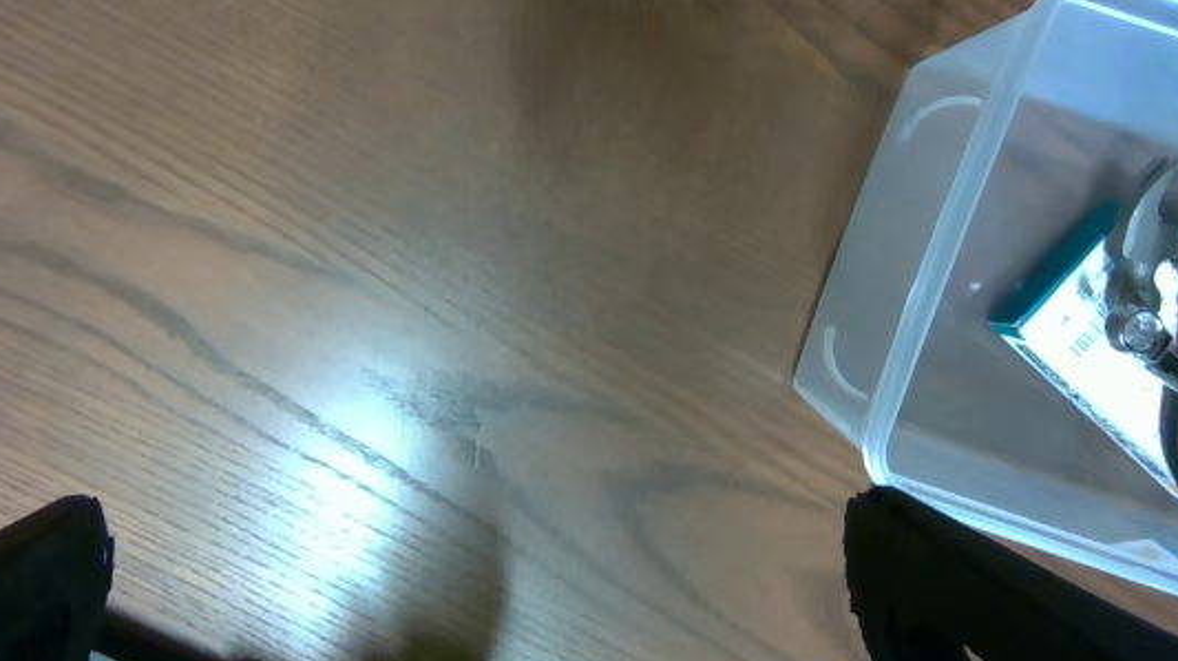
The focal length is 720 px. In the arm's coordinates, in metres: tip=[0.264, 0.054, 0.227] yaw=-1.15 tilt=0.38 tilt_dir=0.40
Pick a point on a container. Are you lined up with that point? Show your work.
Container: pixel (1037, 116)
Spot straight below the gripper: (492, 306)
Error right in the image ≈ 0.247 m
Error up in the image ≈ 0.091 m
Image right, in the arm's axes = (cos(yaw), sin(yaw)) = (cos(-1.15), sin(-1.15)) = (0.408, -0.913)
Image up, in the arm's axes = (-sin(yaw), cos(yaw)) = (0.913, 0.408)
Move = error right × image right + error up × image up = 0.247 × (0.408, -0.913) + 0.091 × (0.913, 0.408) = (0.184, -0.188) m
Goal = tip + move = (0.264, 0.054) + (0.184, -0.188) = (0.448, -0.134) m
Distance to move = √(0.184² + (-0.188)²) = 0.263 m
Lined up (within 0.02 m)? 0.263 ≥ 0.02, so no
